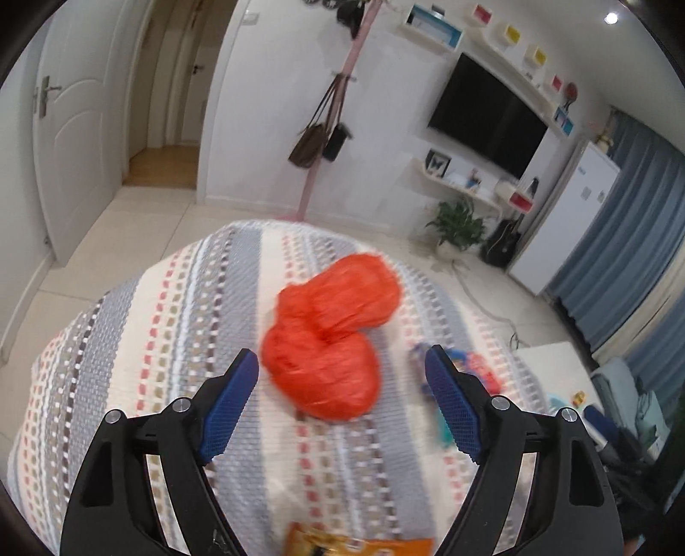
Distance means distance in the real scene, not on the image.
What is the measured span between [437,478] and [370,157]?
173.8 cm

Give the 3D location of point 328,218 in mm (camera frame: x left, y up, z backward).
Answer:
(111, 468, -1864)

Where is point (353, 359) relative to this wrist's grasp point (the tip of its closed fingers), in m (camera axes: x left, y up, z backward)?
(-0.008, -0.020, -0.053)

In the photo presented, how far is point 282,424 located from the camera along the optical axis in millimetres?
177

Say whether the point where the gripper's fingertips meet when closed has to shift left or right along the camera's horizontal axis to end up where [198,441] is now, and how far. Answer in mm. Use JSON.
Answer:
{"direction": "left", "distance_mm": 40}

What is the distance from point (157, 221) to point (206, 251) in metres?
1.498

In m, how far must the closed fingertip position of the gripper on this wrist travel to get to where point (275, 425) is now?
0.100

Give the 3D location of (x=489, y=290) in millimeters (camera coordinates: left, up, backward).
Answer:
(-1242, -61, -2007)

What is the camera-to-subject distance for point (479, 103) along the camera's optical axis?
130.8 centimetres

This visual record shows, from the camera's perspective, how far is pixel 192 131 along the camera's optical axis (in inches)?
88.81

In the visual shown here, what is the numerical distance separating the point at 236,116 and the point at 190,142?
5.552 feet

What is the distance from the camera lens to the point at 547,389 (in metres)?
0.776

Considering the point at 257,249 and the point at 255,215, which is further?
the point at 255,215

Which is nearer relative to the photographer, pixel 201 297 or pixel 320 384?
pixel 320 384

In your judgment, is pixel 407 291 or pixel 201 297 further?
pixel 407 291

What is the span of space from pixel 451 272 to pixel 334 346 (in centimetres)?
197.9

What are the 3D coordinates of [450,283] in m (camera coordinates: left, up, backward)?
(-0.798, -0.002, -1.855)

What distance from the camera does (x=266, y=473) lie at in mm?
146

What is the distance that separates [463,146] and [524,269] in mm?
1450

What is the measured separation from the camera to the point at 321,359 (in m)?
0.178

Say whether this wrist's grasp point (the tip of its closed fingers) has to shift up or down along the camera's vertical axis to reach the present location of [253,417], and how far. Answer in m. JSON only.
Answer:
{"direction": "down", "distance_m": 0.067}

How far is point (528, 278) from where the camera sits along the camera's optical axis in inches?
88.13

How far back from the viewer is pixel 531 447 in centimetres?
5.4

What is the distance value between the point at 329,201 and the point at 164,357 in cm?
172.0

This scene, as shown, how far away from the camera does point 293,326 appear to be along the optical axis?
19.2 centimetres

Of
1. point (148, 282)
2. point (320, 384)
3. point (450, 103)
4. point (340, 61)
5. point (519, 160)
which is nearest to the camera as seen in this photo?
point (320, 384)

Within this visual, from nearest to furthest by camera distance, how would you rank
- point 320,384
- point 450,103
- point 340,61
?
point 320,384 → point 340,61 → point 450,103
